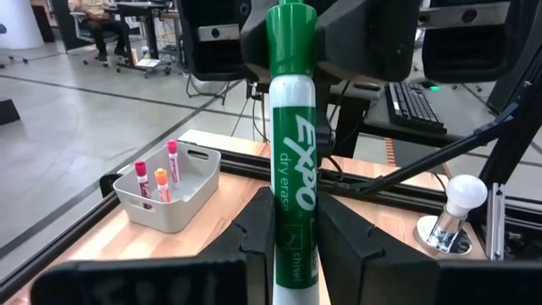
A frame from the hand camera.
Q: Please report the distance between the lens and point (155,215). Measure in centimetres.
A: 49.0
Q: Estimate the distance between the camera and the barrel near (292,181). Measure in centimetres.
A: 9.4
Q: Is the gap between the camera and point (33,262) smaller than 20 centimetres?
A: No
Q: I'd like the distance from the camera to point (103,171). Measure in centimetres.
A: 208.3
Q: Quick one: depth of point (356,65) (centimetres)?
A: 11.0
